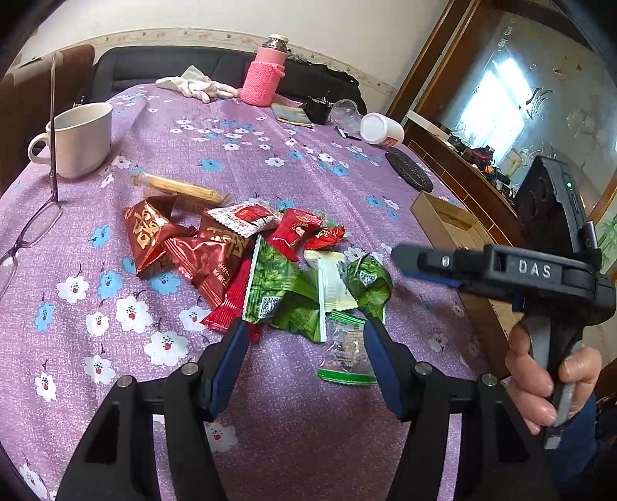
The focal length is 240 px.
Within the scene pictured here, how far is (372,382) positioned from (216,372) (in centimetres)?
11.8

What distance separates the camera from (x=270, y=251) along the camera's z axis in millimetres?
153

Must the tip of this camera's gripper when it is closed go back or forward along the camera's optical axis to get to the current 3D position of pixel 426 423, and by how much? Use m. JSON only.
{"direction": "back", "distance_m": 0.083}

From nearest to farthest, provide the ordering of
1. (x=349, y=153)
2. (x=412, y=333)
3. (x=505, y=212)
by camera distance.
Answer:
(x=412, y=333) < (x=349, y=153) < (x=505, y=212)

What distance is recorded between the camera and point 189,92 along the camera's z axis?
1.241 feet

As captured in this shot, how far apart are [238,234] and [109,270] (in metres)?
0.10

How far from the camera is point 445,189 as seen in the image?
547 millimetres

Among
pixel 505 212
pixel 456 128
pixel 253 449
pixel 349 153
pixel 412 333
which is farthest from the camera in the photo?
pixel 456 128

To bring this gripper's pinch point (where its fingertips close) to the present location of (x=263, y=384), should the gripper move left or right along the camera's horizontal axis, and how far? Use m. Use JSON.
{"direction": "left", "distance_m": 0.025}

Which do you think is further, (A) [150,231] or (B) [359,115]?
(B) [359,115]

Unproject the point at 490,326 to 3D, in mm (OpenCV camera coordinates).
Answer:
(214, 79, 207)

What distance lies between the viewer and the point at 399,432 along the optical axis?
12.5 centimetres

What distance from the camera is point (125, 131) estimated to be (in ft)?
0.69

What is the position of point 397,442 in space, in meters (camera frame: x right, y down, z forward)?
(0.063, 0.127, 0.119)

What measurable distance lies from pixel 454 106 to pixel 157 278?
1.88 m

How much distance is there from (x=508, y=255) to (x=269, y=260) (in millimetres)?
141

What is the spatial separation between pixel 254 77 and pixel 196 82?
0.13 metres

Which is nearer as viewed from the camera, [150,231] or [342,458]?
[342,458]

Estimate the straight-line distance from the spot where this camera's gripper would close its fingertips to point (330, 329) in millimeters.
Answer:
42

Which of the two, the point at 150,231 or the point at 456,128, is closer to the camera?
the point at 150,231

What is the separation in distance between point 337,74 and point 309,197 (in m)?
1.57

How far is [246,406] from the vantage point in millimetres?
111

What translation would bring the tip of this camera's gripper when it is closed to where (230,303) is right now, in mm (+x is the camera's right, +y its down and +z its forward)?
(-45, -9, 3)

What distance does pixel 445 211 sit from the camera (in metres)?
0.38

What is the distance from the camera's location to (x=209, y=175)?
9.11 inches

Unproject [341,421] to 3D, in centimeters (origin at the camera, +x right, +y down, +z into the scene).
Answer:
(2.2, 10.1, 12.3)

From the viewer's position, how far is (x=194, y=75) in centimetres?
40.1
